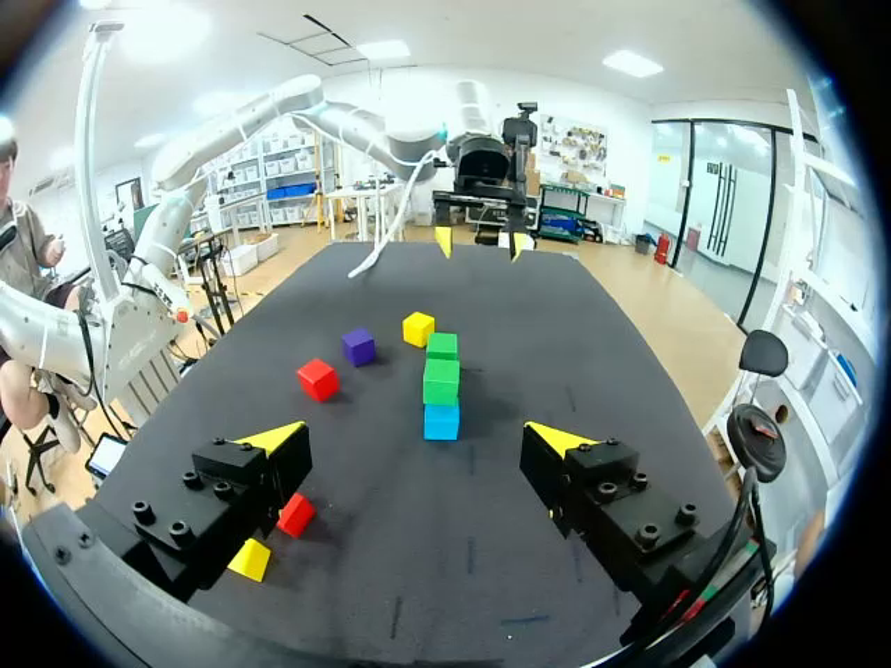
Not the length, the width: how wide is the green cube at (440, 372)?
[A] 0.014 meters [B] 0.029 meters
B
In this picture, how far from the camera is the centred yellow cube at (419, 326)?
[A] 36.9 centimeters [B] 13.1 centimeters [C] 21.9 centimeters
A
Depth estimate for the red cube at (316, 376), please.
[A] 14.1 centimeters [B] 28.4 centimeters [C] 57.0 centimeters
B
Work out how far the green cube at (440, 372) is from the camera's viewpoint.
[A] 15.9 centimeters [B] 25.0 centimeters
B
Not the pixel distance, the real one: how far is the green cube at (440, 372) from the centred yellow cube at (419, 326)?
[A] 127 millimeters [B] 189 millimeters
A
